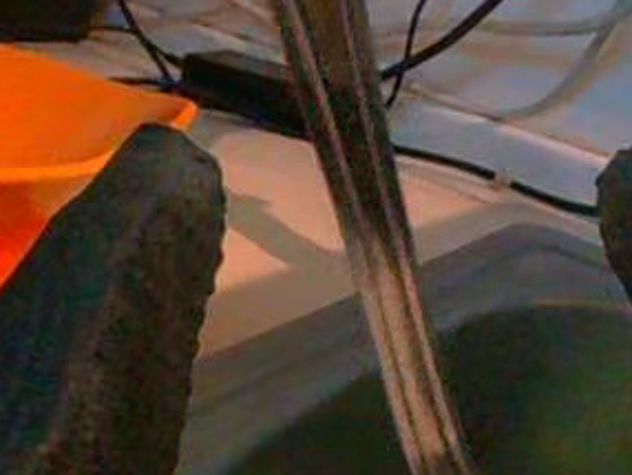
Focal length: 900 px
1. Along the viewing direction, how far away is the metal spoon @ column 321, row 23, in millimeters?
79 millimeters
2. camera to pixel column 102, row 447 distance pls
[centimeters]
6.5 centimeters
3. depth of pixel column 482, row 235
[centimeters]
46.2 centimeters
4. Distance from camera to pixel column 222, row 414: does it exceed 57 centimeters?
no
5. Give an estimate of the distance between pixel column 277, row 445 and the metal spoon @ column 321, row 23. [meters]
0.215 meters
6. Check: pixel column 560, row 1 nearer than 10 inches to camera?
no
